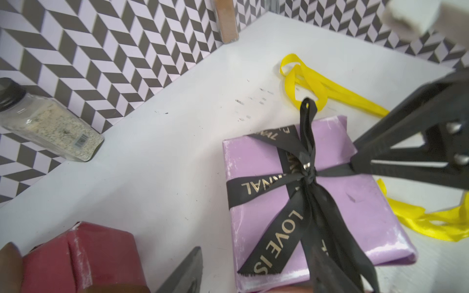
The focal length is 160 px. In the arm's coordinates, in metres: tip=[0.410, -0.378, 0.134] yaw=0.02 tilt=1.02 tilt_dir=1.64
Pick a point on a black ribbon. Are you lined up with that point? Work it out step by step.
Black ribbon: pixel (308, 221)
Where the gripper would land if lowered straight down: (249, 250)
Error right in the image ~ 0.047 m
Error up in the image ~ 0.019 m
Image right, in the arm's axes = (cos(yaw), sin(yaw)) = (cos(0.02), sin(0.02)) = (1.000, 0.020)
Image up, in the arm's axes = (-sin(yaw), cos(yaw)) = (-0.020, 1.000)
Move = error right * image right + error up * image up = 0.047 * (1.000, 0.020) + 0.019 * (-0.020, 1.000) = (0.047, 0.020) m
Target = tip + move = (0.410, -0.378) + (0.047, 0.020) = (0.457, -0.358) m
Length of the move = sqrt(0.047**2 + 0.020**2) = 0.051 m
Lined up (within 0.02 m)? 0.051 >= 0.02, so no
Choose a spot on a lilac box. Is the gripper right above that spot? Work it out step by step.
Lilac box: pixel (251, 157)
Where the gripper would land if lowered straight down: (249, 250)
Error right in the image ~ 0.003 m
Error up in the image ~ 0.077 m
Image right, in the arm's axes = (cos(yaw), sin(yaw)) = (cos(0.02), sin(0.02)) = (1.000, 0.020)
Image up, in the arm's axes = (-sin(yaw), cos(yaw)) = (-0.020, 1.000)
Move = error right * image right + error up * image up = 0.003 * (1.000, 0.020) + 0.077 * (-0.020, 1.000) = (0.001, 0.077) m
Target = tip + move = (0.410, -0.378) + (0.001, 0.077) = (0.411, -0.301) m
Length of the move = sqrt(0.001**2 + 0.077**2) = 0.077 m
Lined up (within 0.02 m)? 0.077 >= 0.02, so no
